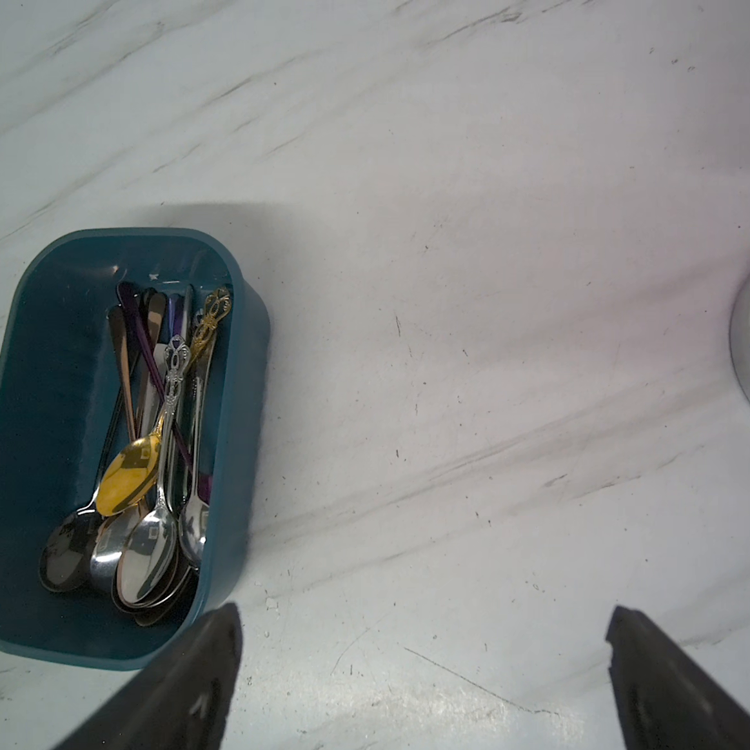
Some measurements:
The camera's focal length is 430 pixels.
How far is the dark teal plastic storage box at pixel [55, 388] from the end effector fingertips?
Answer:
Approx. 344 mm.
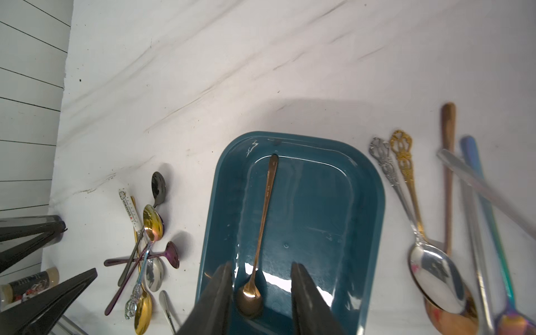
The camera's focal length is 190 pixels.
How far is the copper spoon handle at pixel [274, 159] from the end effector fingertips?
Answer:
Approx. 165 mm.
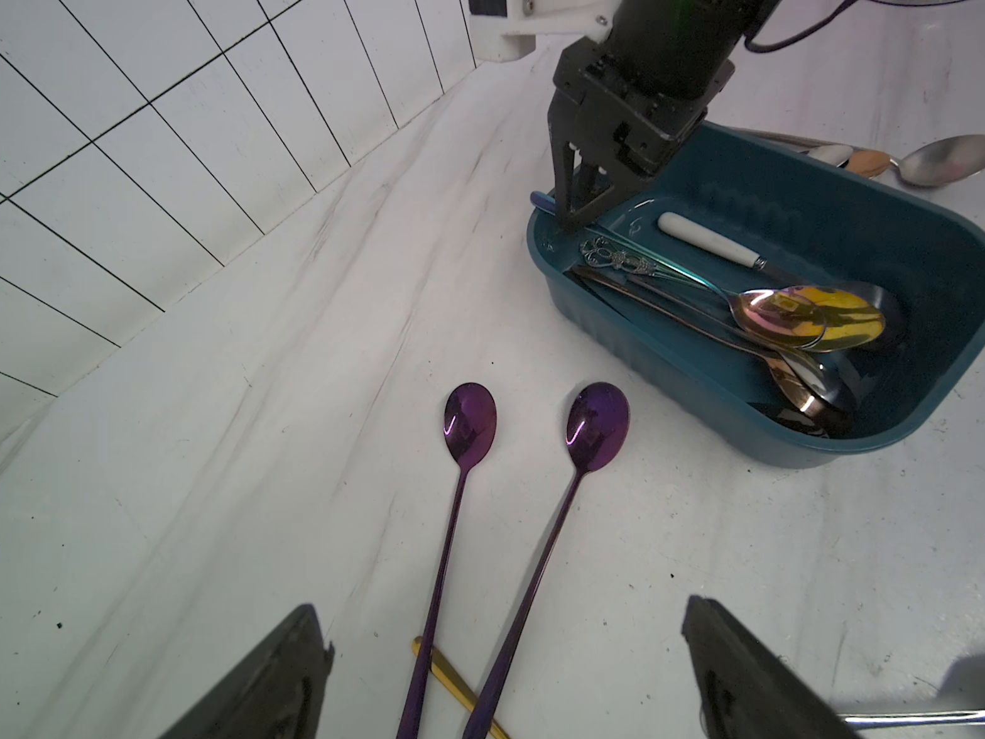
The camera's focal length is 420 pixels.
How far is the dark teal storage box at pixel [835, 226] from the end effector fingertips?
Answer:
Approx. 299 mm.
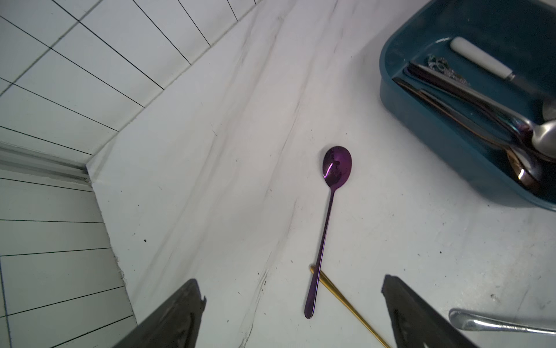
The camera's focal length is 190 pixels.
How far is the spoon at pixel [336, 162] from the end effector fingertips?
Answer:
Approx. 187 mm.
